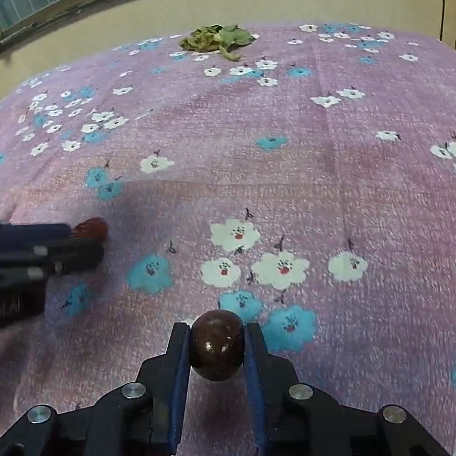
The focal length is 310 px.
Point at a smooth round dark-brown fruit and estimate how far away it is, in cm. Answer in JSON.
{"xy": [218, 352], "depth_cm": 10.8}
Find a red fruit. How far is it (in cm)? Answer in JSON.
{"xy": [92, 228], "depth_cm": 18.2}
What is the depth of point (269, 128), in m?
0.23
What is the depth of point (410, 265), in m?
0.14
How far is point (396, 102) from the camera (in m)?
0.23
